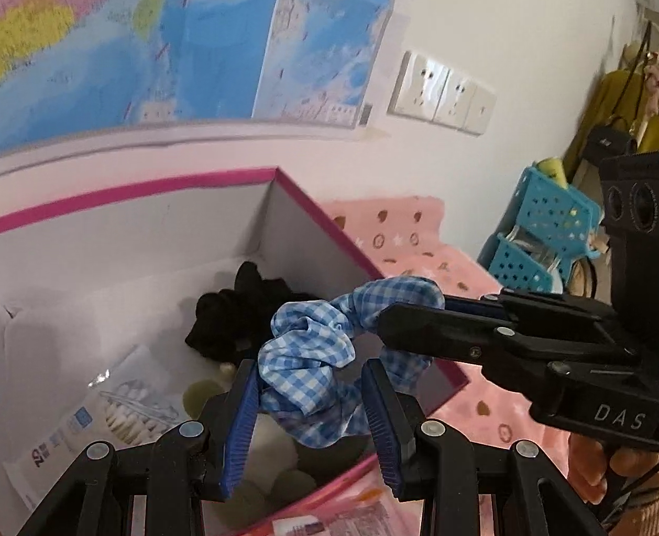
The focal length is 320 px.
> Which of the surface at (571,242) and the surface at (98,132) is at the greater distance from the camera?
surface at (571,242)
> So how far away from us is the surface at (153,59) in this picture, in meters?
0.170
> At what distance from the camera does the surface at (104,371) appear, in meters?
0.178
> nearer the camera? the surface at (564,396) or the surface at (158,53)
surface at (564,396)
> Quick one: depth of the surface at (525,225), in meters?
0.710
> How much is the distance from the surface at (153,59) to the surface at (564,396), in meters?
0.289
